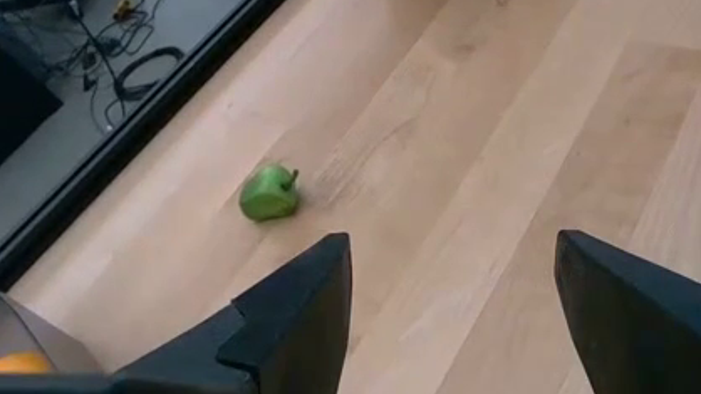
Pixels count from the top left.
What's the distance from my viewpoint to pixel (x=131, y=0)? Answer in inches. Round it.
107 in.

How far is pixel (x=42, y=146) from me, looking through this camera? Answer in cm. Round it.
221 cm.

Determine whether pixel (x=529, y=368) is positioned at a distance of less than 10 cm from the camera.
No.

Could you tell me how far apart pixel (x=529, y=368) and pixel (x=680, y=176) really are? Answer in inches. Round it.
5 in.

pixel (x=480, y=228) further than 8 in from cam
Yes.

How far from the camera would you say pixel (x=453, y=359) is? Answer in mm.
253 mm.

